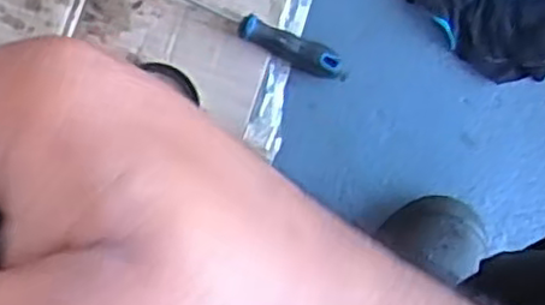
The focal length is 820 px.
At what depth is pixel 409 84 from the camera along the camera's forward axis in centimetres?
76.1

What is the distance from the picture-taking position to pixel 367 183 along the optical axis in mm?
775

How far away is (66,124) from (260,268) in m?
0.041

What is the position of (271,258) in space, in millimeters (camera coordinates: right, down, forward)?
(0, 19, 144)

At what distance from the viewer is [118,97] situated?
14.1 cm

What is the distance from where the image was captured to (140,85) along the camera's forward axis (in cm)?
14.9

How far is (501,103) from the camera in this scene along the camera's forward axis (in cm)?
77.8

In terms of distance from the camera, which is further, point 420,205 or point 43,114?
point 420,205

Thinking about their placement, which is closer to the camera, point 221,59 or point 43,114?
point 43,114

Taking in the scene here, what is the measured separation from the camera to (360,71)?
75.1 cm

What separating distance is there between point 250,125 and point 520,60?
266mm

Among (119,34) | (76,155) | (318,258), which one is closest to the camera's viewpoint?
(76,155)

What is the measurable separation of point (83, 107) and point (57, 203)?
17mm

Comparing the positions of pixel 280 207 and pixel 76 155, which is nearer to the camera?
pixel 76 155

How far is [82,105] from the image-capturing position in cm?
13.6

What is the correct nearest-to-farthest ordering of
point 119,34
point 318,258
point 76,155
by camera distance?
point 76,155, point 318,258, point 119,34

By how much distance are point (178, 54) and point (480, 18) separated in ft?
0.929

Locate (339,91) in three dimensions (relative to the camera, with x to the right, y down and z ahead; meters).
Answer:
(0.062, -0.056, 0.750)

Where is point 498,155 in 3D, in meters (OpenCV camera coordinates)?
(0.213, 0.003, 0.763)

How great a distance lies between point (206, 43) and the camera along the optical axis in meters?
0.731

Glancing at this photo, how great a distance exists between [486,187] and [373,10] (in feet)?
0.646

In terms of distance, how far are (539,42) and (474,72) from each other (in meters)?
0.071

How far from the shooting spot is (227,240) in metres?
0.138
